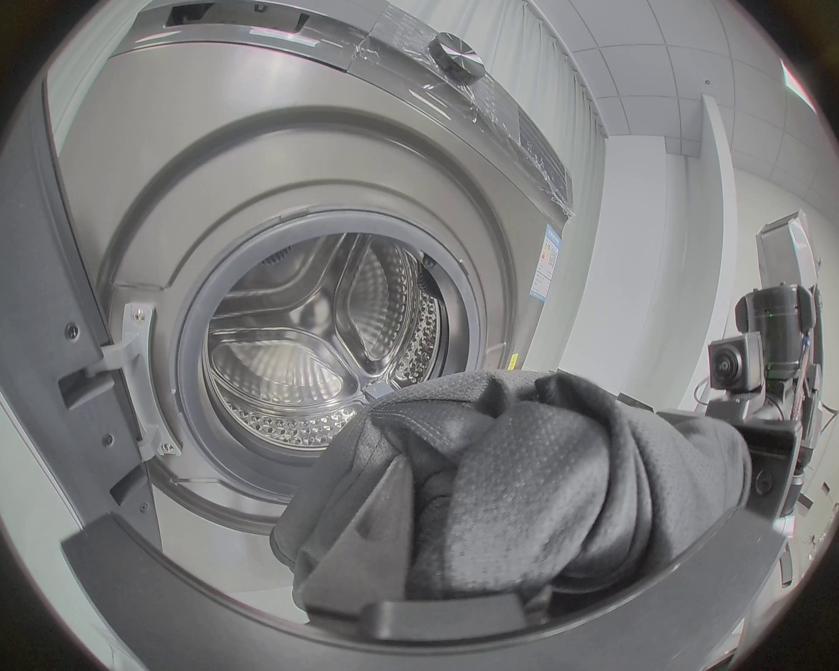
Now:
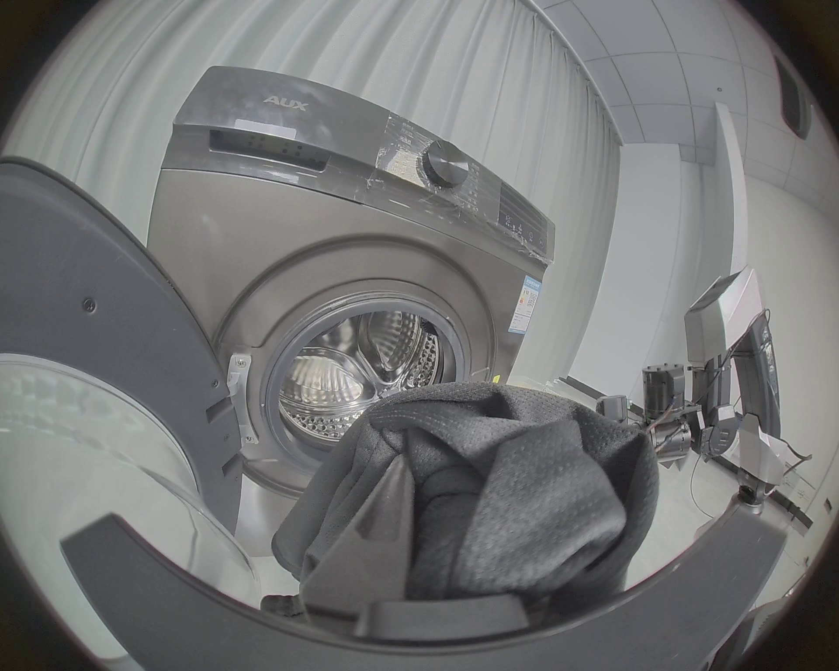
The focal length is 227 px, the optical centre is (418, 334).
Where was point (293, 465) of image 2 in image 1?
[241, 488]
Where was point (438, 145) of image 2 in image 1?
[449, 37]
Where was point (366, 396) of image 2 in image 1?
[347, 392]
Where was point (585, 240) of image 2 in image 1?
[573, 226]
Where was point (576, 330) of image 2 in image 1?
[565, 319]
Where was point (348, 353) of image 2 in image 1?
[323, 337]
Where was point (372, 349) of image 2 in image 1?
[353, 332]
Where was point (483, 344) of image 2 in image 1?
[502, 307]
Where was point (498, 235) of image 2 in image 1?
[520, 161]
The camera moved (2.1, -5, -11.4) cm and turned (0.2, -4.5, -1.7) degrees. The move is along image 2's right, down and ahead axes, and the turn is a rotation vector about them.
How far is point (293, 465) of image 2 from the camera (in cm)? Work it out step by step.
Match in image 1: (241, 488)
Lens distortion: too large to triangulate
Depth by eye ≈ 29.0 cm
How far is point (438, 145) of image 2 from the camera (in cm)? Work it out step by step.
Match in image 1: (449, 37)
Lens distortion: too large to triangulate
Depth by eye ≈ 22.0 cm
